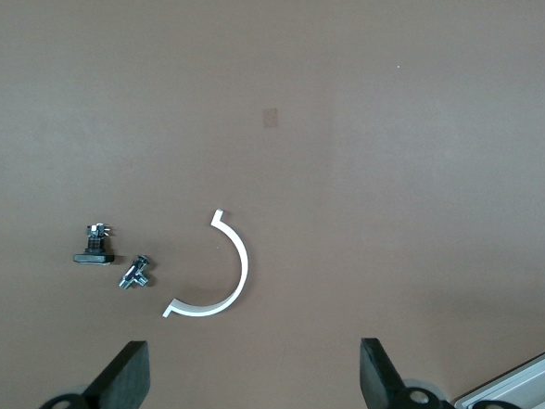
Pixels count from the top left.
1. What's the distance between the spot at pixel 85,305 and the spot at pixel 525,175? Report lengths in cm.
74.9 cm
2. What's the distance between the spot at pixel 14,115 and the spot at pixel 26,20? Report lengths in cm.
14.7 cm
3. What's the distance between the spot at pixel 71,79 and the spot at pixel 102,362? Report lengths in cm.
46.6 cm
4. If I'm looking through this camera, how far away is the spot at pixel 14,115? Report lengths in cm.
57.9 cm
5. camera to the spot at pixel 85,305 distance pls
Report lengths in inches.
23.5 in
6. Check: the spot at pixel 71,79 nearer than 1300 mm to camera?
Yes
